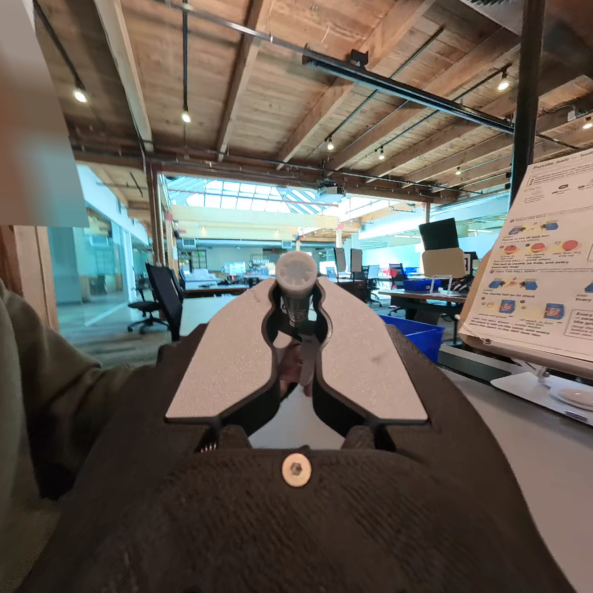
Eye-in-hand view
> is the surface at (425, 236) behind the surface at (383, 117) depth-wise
No
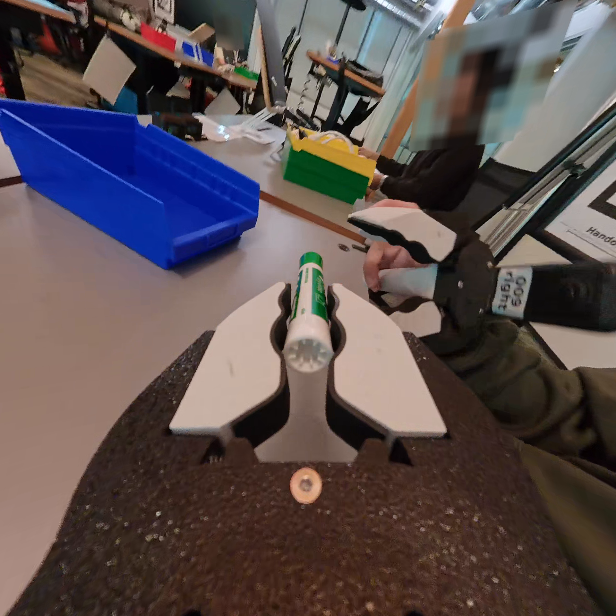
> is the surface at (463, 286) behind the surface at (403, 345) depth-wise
Yes
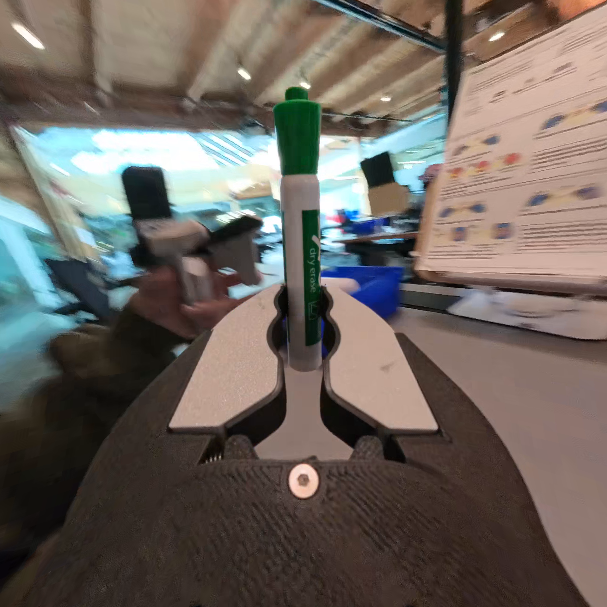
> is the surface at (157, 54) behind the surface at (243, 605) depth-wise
Yes
